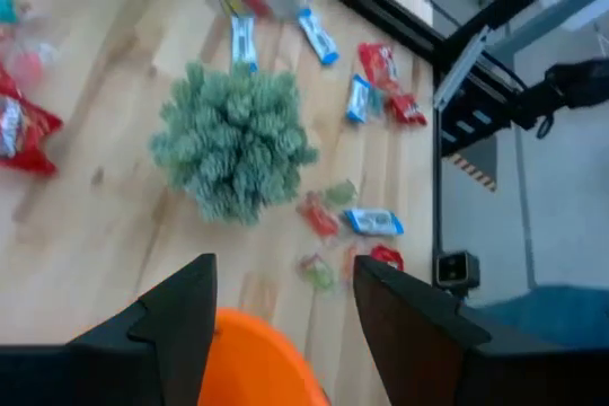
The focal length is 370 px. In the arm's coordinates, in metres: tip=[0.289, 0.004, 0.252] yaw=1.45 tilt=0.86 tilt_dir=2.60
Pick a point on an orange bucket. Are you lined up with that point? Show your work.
Orange bucket: at (258, 373)
Spot straight below the gripper: (140, 334)
Gap right in the image: about 0.073 m
Gap up in the image: about -0.031 m
Image right, in the arm's axes = (cos(yaw), sin(yaw)) = (cos(1.45), sin(1.45)) = (0.121, 0.993)
Image up, in the arm's axes = (-sin(yaw), cos(yaw)) = (-0.993, 0.121)
Move = gap right * image right + gap up * image up = 0.073 * (0.121, 0.993) + (-0.031) * (-0.993, 0.121) = (0.040, 0.069) m
New position = tip + move = (0.289, 0.004) + (0.040, 0.069) = (0.329, 0.073) m
Distance to move = sqrt(0.040^2 + 0.069^2) = 0.080 m
Lined up (within 0.02 m)? 0.080 >= 0.02, so no
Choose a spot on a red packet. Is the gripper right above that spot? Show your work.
Red packet: at (20, 125)
Spot straight below the gripper: (140, 334)
Gap right in the image: about -0.127 m
Gap up in the image: about 0.161 m
Image right, in the arm's axes = (cos(yaw), sin(yaw)) = (cos(1.45), sin(1.45)) = (0.121, 0.993)
Image up, in the arm's axes = (-sin(yaw), cos(yaw)) = (-0.993, 0.121)
Move = gap right * image right + gap up * image up = -0.127 * (0.121, 0.993) + 0.161 * (-0.993, 0.121) = (-0.175, -0.107) m
New position = tip + move = (0.289, 0.004) + (-0.175, -0.107) = (0.114, -0.103) m
Distance to move = sqrt((-0.175)^2 + (-0.107)^2) = 0.205 m
Lined up (within 0.02 m)? 0.205 >= 0.02, so no
